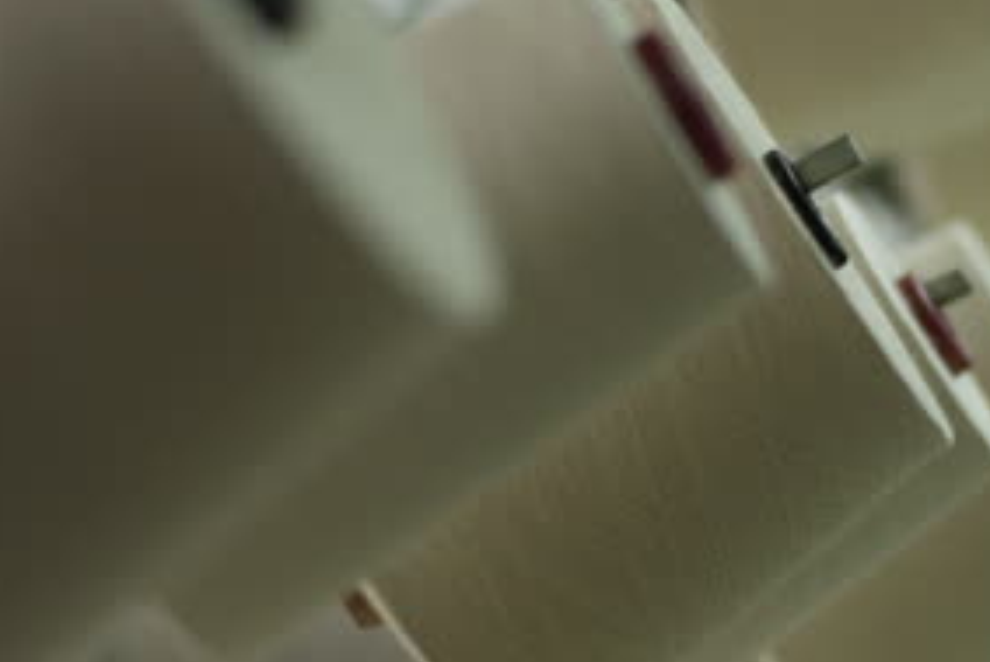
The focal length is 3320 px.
Distance of the spool of thread @ column 571, row 278 from the lens? It's 886 mm away.
I need to know if the surface at column 229, row 394 is closer than 2000 mm to the camera. Return a boolean. True
I'd like the distance from the camera to the surface at column 194, row 509. Maybe 785 mm.
How long would a straight line from the spool of thread @ column 571, row 278 to the surface at column 148, row 110 be? 180 mm or so.
